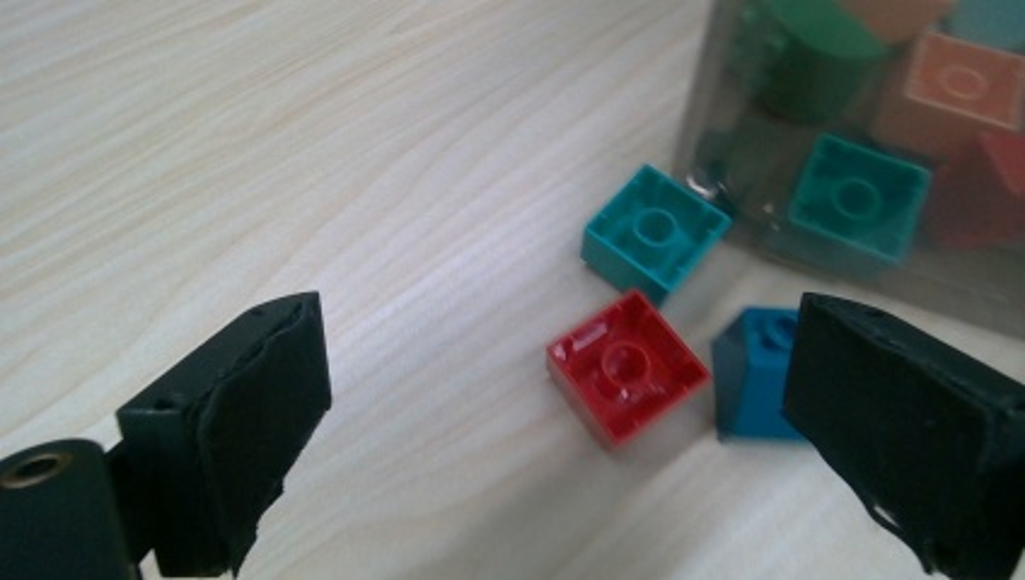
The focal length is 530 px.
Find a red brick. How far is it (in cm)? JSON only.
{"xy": [627, 366], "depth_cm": 14.6}
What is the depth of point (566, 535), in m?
0.146
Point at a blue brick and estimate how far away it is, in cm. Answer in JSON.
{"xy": [757, 368], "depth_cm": 13.3}
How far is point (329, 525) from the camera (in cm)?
15.0
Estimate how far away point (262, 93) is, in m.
0.217
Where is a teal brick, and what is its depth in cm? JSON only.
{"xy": [653, 228], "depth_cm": 16.4}
